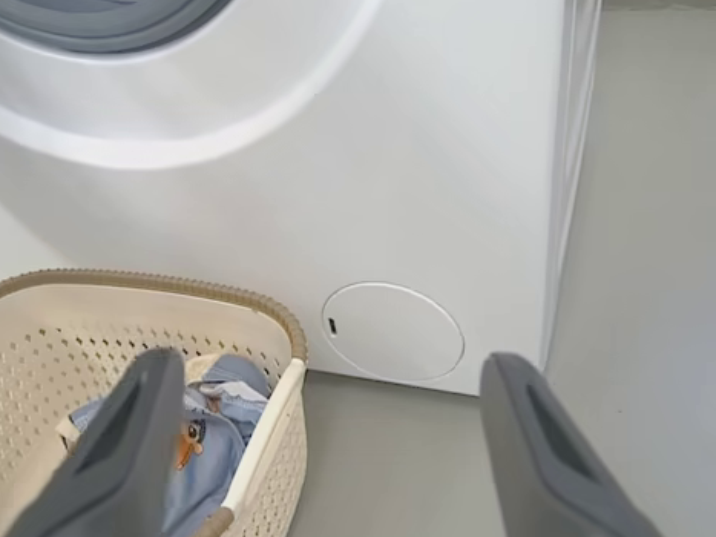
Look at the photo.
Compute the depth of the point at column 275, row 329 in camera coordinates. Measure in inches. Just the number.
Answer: 20.1
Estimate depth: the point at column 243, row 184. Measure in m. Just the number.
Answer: 0.491
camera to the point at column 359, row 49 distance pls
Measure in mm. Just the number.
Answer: 399
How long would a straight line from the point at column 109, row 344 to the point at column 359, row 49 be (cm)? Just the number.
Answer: 32.9
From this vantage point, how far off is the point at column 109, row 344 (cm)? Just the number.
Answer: 59.5
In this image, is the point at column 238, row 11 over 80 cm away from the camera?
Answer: no
